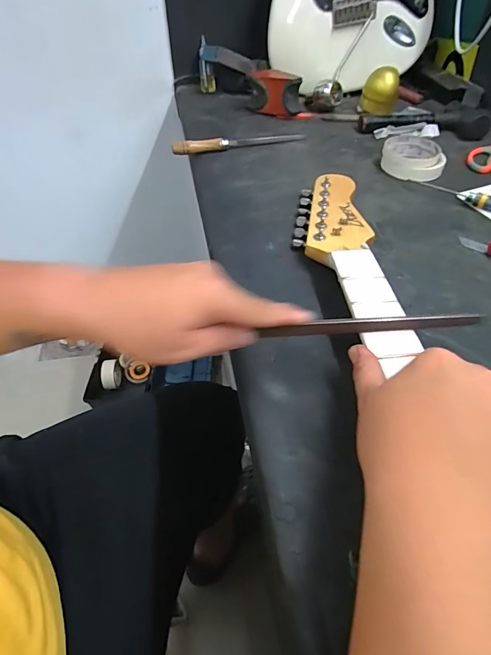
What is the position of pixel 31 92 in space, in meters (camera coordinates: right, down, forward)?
(-0.626, -0.686, 1.088)

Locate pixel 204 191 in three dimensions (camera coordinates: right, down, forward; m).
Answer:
(-0.060, -0.200, 0.548)

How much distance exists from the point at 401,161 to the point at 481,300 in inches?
11.27

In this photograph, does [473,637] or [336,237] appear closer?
[473,637]

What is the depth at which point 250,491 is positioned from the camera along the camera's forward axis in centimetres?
92.2

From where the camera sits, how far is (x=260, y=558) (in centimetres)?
92.3

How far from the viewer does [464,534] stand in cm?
17.8

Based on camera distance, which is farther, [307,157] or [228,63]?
[228,63]

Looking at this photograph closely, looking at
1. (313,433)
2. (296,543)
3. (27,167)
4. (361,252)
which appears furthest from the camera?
(27,167)

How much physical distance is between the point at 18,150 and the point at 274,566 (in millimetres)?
1499

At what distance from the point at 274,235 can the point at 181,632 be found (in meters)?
0.901

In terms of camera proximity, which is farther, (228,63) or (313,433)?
(228,63)

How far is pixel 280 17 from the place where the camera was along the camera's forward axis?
72.7cm

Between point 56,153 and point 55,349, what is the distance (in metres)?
0.680

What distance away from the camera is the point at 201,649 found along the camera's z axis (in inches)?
31.86

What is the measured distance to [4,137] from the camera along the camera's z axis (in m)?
1.233

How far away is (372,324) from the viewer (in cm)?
31.8

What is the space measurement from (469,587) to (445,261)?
1.169ft

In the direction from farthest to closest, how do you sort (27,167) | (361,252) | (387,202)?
(27,167) > (387,202) > (361,252)

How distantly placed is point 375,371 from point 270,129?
0.561 metres

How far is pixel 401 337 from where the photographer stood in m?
0.327

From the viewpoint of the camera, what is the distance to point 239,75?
775 millimetres

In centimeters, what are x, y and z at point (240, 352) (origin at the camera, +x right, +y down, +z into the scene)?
(-0.4, 2.3, 34.3)
